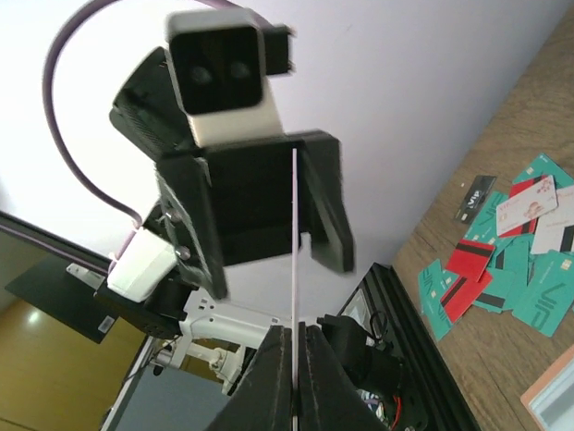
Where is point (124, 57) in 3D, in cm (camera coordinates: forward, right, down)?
(63.8, -29.0, -28.1)

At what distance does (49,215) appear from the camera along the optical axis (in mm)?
785

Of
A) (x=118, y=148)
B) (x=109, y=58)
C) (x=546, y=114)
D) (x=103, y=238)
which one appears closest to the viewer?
(x=546, y=114)

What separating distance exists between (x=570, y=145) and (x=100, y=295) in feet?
2.062

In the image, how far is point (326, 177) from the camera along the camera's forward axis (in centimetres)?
16.3

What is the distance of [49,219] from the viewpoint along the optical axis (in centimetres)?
78.8

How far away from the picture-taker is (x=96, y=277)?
36.65 inches

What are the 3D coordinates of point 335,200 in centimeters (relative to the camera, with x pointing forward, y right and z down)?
(15.2, 2.1, -0.6)

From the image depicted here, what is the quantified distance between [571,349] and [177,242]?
1.212 feet

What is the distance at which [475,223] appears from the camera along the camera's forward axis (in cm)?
54.8

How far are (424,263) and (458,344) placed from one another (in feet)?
0.601

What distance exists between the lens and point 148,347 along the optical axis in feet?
2.949

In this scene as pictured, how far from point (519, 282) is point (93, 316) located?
0.869 metres

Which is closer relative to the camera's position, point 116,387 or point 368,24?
point 368,24

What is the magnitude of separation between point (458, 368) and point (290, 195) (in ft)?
1.265

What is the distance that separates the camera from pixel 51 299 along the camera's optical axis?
0.822 meters

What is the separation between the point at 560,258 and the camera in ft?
1.268

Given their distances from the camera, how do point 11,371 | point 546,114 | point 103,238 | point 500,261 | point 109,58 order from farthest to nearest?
point 11,371, point 103,238, point 109,58, point 546,114, point 500,261

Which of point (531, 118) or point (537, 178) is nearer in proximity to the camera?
point (537, 178)

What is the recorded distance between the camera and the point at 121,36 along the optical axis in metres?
0.623

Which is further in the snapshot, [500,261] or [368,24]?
[368,24]

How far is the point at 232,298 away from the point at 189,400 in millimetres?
3225

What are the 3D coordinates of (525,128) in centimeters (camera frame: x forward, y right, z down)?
(54.1, 36.3, -13.3)
